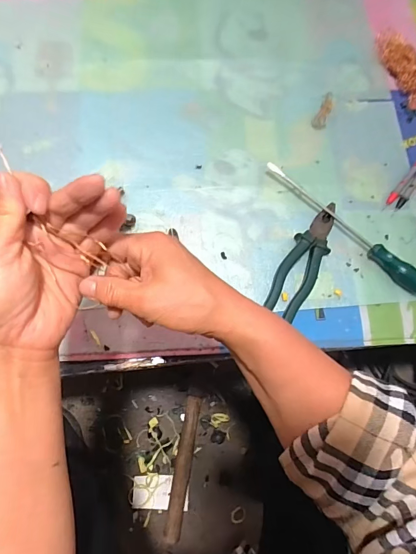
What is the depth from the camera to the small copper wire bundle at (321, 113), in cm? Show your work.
Opposite edges: (332, 94), (314, 129)
Real size parallel to the image plane ≈ 6.4 cm
Size in pixels = √((332 - 314)² + (129 - 94)²) = 39 px
Focal length ≈ 370 px
Depth = focal length · real size / size in pixels = 370 · 6.4 / 39 = 60.7 cm
